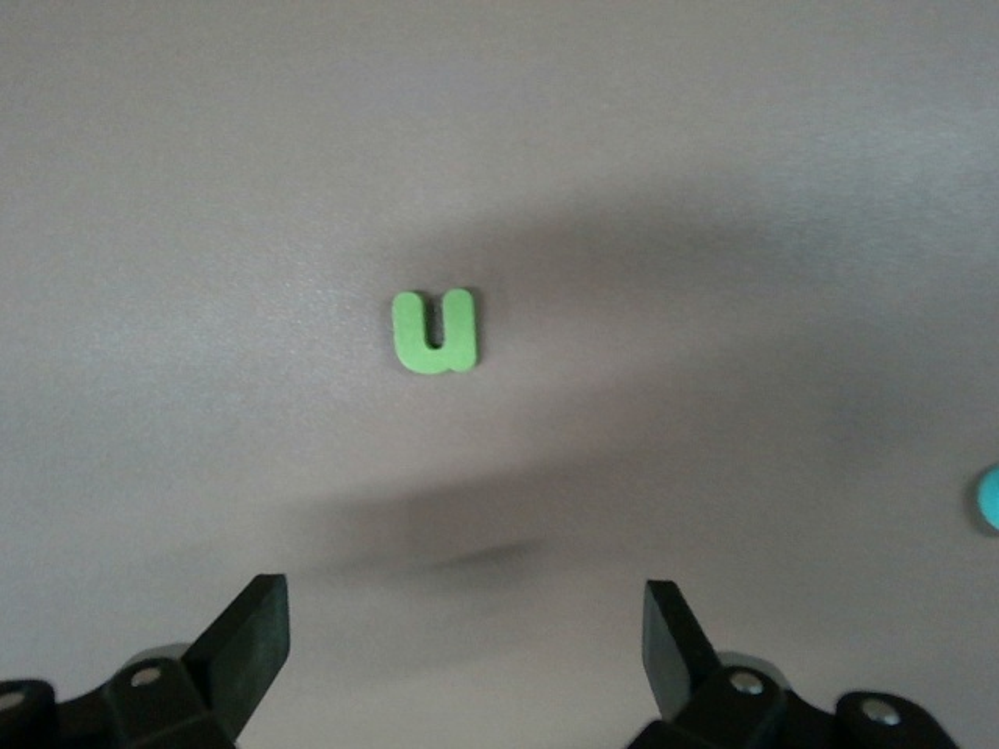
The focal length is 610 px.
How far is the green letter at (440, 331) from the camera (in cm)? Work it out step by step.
Physical size: about 2.3 cm
Edge pixels: (395, 334), (474, 329)
Size in pixels = sqrt((474 - 395)^2 + (334 - 329)^2) = 79 px
Depth = focal length * physical size / size in pixels = 610 * 2.3 / 79 = 17.8 cm
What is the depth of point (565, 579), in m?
0.20
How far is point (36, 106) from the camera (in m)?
0.18
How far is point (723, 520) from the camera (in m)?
0.19
